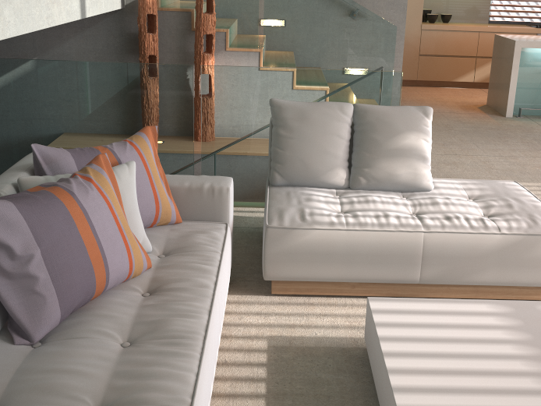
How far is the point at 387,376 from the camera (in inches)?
96.0

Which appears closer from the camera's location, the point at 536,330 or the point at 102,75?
the point at 536,330

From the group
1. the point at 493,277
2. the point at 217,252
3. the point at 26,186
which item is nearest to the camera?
the point at 26,186

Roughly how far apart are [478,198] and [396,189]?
1.54 feet

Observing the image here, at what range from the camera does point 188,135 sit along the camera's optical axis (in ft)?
15.3

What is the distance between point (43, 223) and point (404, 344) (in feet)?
4.56

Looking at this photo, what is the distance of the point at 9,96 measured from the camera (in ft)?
15.0

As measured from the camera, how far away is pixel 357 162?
156 inches

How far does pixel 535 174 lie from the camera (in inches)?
228

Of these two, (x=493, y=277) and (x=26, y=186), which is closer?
(x=26, y=186)

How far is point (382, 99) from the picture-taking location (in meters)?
4.55

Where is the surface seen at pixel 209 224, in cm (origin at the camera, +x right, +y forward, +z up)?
(-30, 336, -11)

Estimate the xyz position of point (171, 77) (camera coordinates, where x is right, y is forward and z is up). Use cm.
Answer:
(-65, 453, 83)

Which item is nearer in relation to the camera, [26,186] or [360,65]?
[26,186]

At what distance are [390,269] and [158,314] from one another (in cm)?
137

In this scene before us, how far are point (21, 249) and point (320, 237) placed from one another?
4.97ft

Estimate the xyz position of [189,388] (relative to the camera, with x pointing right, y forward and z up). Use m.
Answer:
(-0.24, 2.09, -0.55)

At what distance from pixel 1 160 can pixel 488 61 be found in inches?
291

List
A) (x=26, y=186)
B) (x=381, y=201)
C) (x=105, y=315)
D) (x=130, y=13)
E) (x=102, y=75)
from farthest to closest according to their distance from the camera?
1. (x=130, y=13)
2. (x=102, y=75)
3. (x=381, y=201)
4. (x=26, y=186)
5. (x=105, y=315)

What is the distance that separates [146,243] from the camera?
9.91ft

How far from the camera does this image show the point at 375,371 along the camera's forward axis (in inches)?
107

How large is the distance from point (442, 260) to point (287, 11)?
3.73 m

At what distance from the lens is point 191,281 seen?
9.02 feet
